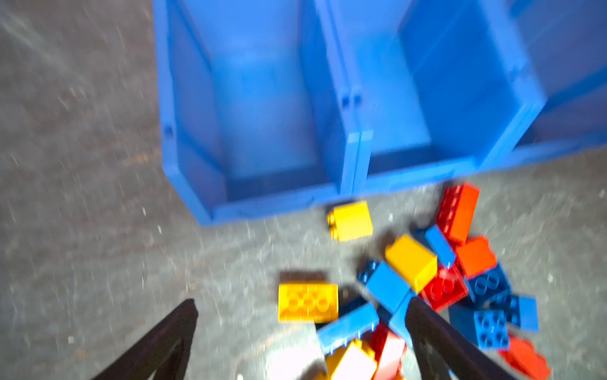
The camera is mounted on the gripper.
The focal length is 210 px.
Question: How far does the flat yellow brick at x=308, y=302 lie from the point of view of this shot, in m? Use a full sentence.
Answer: The flat yellow brick at x=308, y=302 is at a depth of 0.230 meters.

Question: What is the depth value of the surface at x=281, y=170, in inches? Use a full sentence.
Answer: The range from the camera to the surface at x=281, y=170 is 10.8 inches.

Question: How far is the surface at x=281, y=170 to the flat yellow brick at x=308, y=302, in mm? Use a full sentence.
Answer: The flat yellow brick at x=308, y=302 lies at a distance from the surface at x=281, y=170 of about 147 millimeters.

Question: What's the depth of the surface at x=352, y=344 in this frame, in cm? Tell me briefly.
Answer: The surface at x=352, y=344 is at a depth of 21.5 centimeters.

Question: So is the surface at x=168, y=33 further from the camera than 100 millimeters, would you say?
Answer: yes

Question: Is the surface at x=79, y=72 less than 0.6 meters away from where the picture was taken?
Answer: yes

